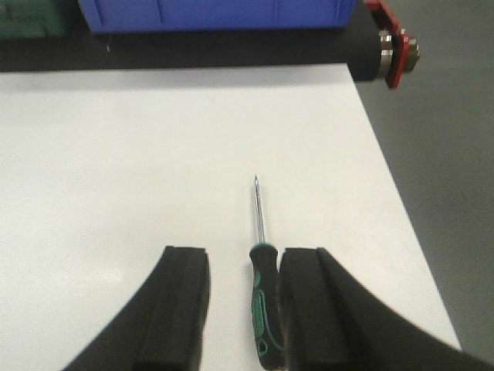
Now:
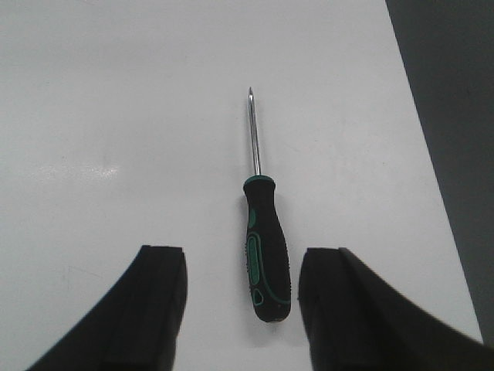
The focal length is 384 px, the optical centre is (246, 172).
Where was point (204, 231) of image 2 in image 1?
[214, 296]
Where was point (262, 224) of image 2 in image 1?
[265, 282]
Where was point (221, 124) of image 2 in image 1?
[231, 206]
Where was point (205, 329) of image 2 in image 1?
out of view
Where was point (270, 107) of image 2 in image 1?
[272, 191]
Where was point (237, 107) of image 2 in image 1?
[244, 191]
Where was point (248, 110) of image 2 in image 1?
[254, 193]
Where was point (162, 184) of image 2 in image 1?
hidden
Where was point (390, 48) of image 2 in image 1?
[373, 144]
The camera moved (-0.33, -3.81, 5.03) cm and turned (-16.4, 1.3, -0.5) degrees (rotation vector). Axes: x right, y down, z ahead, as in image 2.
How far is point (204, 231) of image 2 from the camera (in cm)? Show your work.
Same point in image 1: (214, 296)
Lens distortion: small
With the camera's turn undone = (214, 296) rotated by (16.4, -1.3, 0.5) degrees = (206, 182)
Disparity in y = 182 - 231 = -49 px
Pixels from centre = 182 - 172 = 10 px
Depth = (focal length * move down - pixels from centre * move ahead) / disparity = (384 * (-3.81) - 10 * 5.03) / (-49) = (-1463.04 - 50.3) / (-49) = -1513.34 / (-49) = 30.9 cm
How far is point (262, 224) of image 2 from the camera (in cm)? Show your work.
Same point in image 1: (265, 282)
Lens distortion: small
With the camera's turn undone = (265, 282) rotated by (16.4, -1.3, 0.5) degrees = (255, 169)
Disparity in y = 169 - 224 = -55 px
Pixels from centre = 169 - 172 = -3 px
Depth = (focal length * move down - pixels from centre * move ahead) / disparity = (384 * (-3.81) - (-3) * 5.03) / (-55) = (-1463.04 - (-15.09)) / (-55) = -1447.95 / (-55) = 26.3 cm
